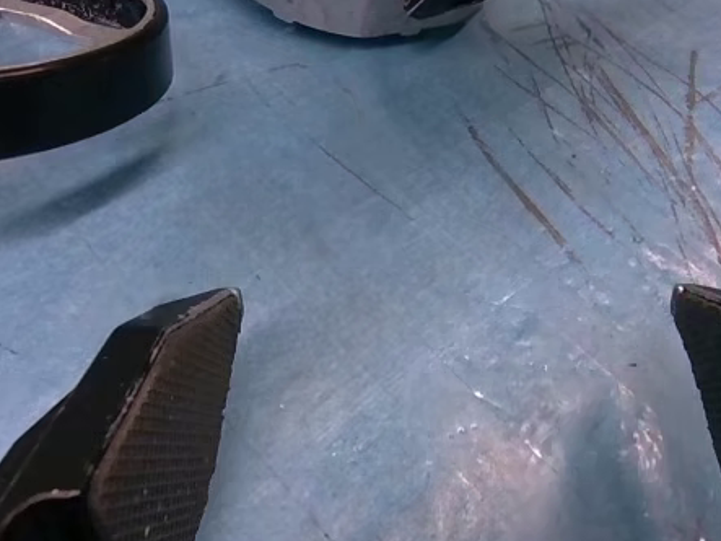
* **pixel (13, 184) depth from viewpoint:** 0.143 m.
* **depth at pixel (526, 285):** 0.135 m.
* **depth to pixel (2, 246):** 0.133 m.
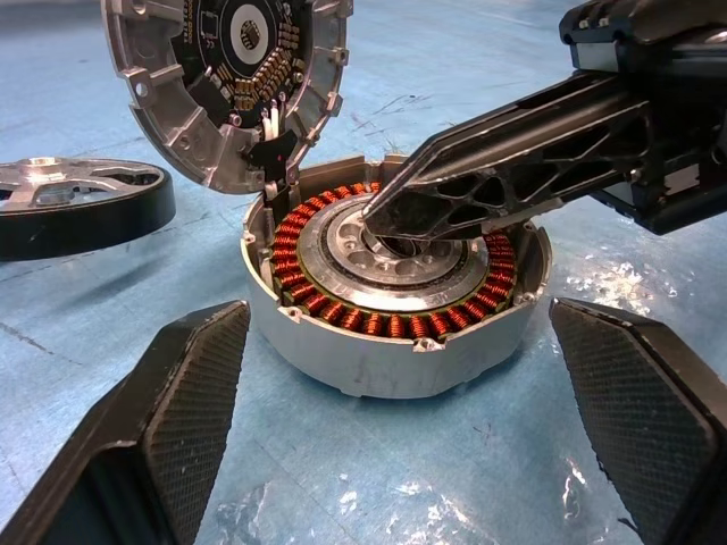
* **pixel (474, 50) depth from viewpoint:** 0.427 m.
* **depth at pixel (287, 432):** 0.123 m.
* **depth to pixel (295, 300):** 0.127 m.
